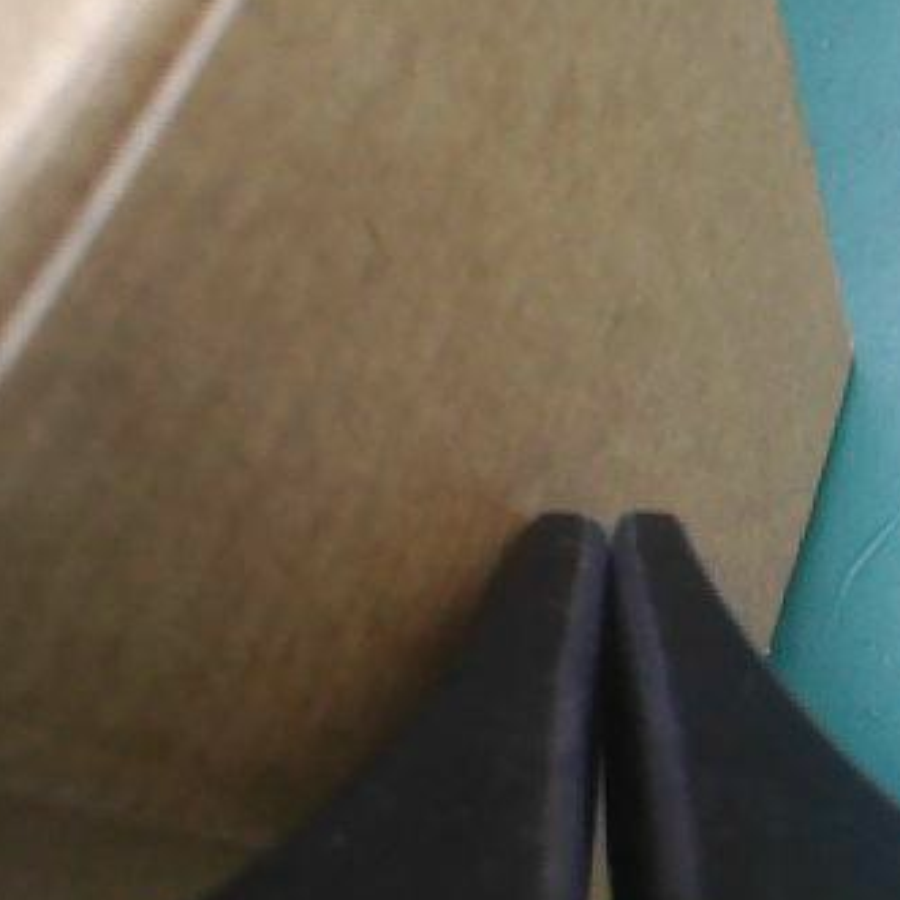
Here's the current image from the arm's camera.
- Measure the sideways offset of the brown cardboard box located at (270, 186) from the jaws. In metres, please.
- It's 0.019 m to the left.
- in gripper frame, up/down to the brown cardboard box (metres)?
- Estimate: 0.050 m up.
